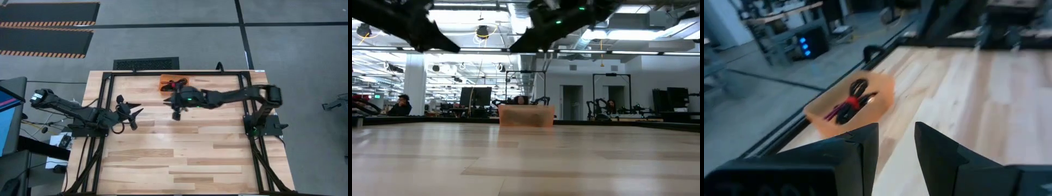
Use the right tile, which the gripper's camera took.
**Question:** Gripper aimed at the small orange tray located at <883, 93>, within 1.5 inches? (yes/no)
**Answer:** no

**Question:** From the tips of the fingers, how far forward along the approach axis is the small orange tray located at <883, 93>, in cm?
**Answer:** approx. 27.4 centimetres

